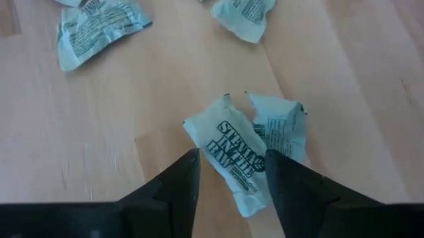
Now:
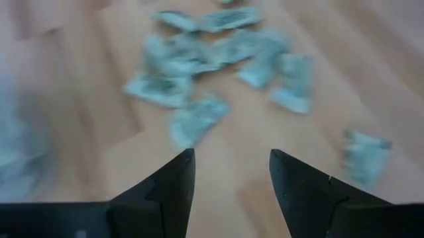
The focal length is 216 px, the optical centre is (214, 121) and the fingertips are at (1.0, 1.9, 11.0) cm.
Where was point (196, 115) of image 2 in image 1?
[97, 20]
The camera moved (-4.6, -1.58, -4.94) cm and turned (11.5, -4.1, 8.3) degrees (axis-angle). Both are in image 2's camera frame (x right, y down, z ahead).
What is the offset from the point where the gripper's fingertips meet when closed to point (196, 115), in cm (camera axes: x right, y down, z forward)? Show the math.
Match in image 1: (97, 20)
Lens distortion: small
With the camera's turn undone = (97, 20) rotated by (-11.5, 4.1, -8.3) degrees = (114, 86)
Disparity in x = 114 - 196 = -82 px
Pixels from centre = 114 - 214 = -100 px
Depth = (focal length * move right - pixels from centre * move ahead) / disparity = (216 * (-4.6) - (-100) * (-4.94)) / (-82) = (-993.6 - 494) / (-82) = -1487.6 / (-82) = 18.1 cm
Right of the camera = (x - centre x) * depth / focal length = (196 - 214) * 18.1 / 216 = -1.5 cm
Down from the camera = (y - centre y) * depth / focal length = (115 - 121) * 18.1 / 216 = -0.5 cm
Offset = (right, down, depth) - fingertips = (-1.5, -0.5, 18.1) - (1.0, 1.9, 11.0) = (-2.5, -2.4, 7.1) cm
If I closed now, would that point be between the fingertips? no
